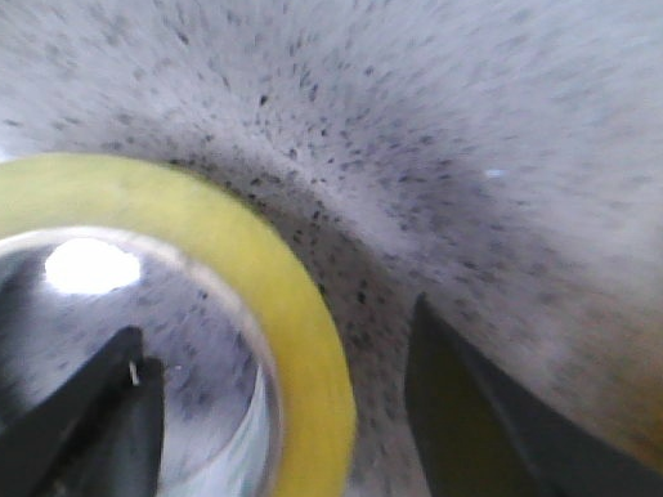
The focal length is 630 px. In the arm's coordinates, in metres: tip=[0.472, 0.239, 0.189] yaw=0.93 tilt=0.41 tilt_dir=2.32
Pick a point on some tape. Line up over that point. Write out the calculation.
Tape: pixel (54, 191)
Where the gripper would land: (280, 358)
Error right in the picture: about -0.042 m
Error up in the picture: about 0.034 m
Picture right, in the arm's axes = (cos(yaw), sin(yaw)) = (cos(0.93), sin(0.93)) = (0.598, 0.802)
Picture up, in the arm's axes = (-sin(yaw), cos(yaw)) = (-0.802, 0.598)
Move = error right * picture right + error up * picture up = -0.042 * (0.598, 0.802) + 0.034 * (-0.802, 0.598) = (-0.052, -0.013) m
Goal = tip + move = (0.472, 0.239) + (-0.052, -0.013) = (0.420, 0.226) m
Length of the move = sqrt((-0.052)^2 + (-0.013)^2) = 0.054 m
Lined up already (within 0.02 m)? 0.054 >= 0.02, so no
